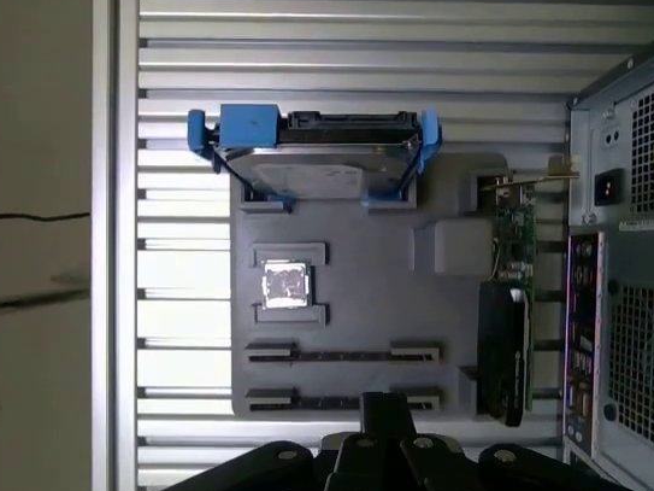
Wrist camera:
### Between the long holder @ (271, 352) and the card @ (504, 352), which is nearer the lens? Answer in a sentence.
Pretty sure it's the card.

### Between the point at (325, 351) and the point at (417, 468), which is nearer the lens? Answer in a sentence.
Pretty sure it's the point at (417, 468).

### Between the ram @ (339, 355) and the point at (283, 155), which is nearer the lens? Answer in a sentence.
Pretty sure it's the point at (283, 155).

### depth of the point at (267, 364)
Tell me briefly.
Estimated at 14.6 in.

### How far from the camera would you say the point at (93, 229) is? Answer in a sentence.
The camera is 15.1 in from the point at (93, 229).

### How far away does the point at (435, 194) sit from the point where this was shot? Tell me briefly.
About 14.5 in.

